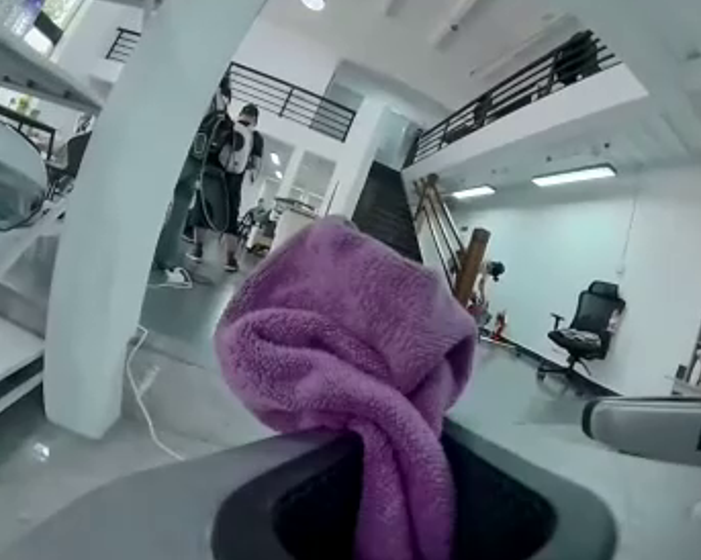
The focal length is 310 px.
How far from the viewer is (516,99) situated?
3642 mm

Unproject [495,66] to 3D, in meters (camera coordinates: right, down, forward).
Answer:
(3.121, -4.897, 5.593)

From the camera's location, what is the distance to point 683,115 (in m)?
1.324

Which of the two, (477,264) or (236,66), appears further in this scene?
(236,66)

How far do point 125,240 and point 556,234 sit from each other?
4.268 metres

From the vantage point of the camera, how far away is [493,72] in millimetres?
5825

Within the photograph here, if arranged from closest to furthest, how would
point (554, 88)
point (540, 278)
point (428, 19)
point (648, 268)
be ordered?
point (648, 268)
point (554, 88)
point (540, 278)
point (428, 19)

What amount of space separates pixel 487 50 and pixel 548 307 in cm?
606.2

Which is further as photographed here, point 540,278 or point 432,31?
point 432,31

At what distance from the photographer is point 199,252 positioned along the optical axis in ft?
9.496

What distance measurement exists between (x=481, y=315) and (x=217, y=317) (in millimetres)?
3428

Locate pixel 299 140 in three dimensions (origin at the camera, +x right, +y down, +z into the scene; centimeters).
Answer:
(-116.9, -300.3, 639.5)

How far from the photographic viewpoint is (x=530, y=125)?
2.706 m

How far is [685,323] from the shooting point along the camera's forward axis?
1.703 meters

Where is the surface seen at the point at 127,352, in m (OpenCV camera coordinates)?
(-0.780, 0.252, 0.988)

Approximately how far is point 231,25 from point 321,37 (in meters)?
7.098

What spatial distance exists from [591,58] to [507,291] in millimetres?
3213

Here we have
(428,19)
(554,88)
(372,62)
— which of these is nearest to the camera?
(554,88)

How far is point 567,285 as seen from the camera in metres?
3.134

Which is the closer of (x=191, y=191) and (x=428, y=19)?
(x=191, y=191)

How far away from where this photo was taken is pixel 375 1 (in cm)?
544.8

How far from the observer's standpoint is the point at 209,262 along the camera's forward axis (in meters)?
3.025

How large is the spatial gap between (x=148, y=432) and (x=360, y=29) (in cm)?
817.0
